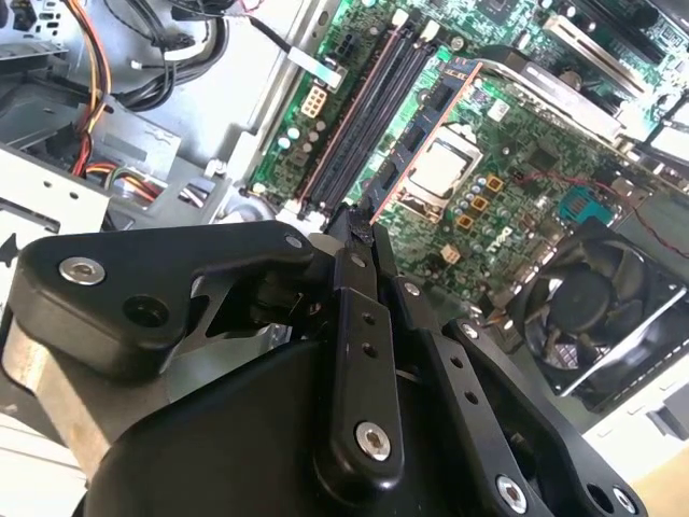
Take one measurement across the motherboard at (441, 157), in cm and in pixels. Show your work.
Actual size: about 24.7 cm
Edge pixels: (264, 157), (642, 157)
Apparent size = 642 - 264 = 378 px
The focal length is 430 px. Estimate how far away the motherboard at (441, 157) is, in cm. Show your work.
Depth = focal length * actual size / apparent size = 430 * 24.7 / 378 = 28.1 cm
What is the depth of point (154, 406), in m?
0.065
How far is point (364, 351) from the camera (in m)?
0.082
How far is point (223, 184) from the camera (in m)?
0.324
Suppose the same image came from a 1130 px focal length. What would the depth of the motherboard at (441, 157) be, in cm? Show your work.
Depth = focal length * actual size / apparent size = 1130 * 24.7 / 378 = 73.8 cm
